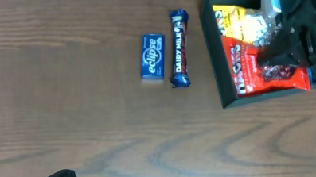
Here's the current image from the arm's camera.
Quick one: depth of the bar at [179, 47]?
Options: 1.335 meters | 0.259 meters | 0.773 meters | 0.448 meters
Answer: 0.448 meters
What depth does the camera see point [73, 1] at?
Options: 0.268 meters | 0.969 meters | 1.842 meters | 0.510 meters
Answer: 0.510 meters
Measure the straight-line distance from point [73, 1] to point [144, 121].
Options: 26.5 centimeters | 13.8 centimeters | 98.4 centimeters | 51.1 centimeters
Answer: 26.5 centimeters
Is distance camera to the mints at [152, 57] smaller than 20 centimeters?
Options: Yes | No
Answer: No
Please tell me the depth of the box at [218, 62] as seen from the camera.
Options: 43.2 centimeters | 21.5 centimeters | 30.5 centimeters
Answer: 43.2 centimeters
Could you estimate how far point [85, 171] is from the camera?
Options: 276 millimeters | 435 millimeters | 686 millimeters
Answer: 435 millimeters
